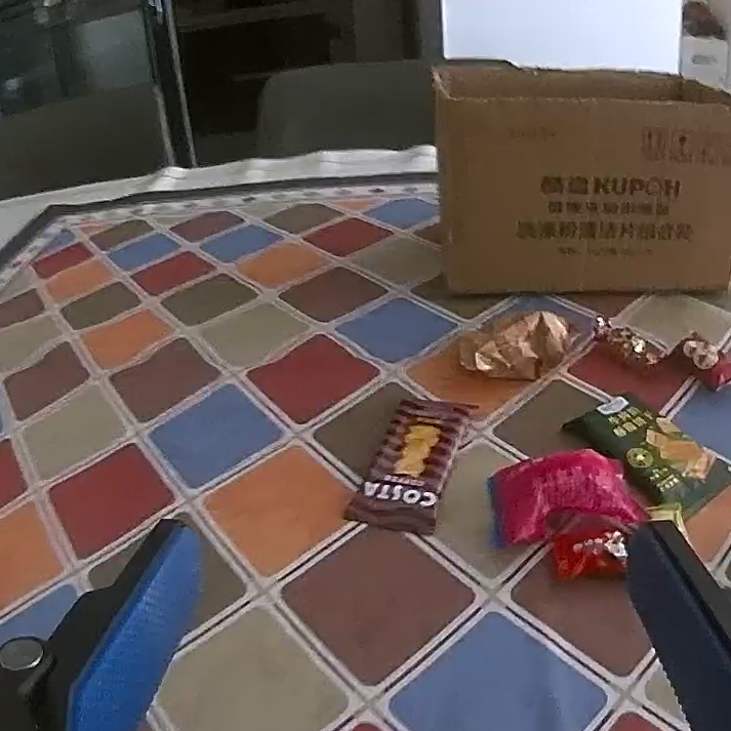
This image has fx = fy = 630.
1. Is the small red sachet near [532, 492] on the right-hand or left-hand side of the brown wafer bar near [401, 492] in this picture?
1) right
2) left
1
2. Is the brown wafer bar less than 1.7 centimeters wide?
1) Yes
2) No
2
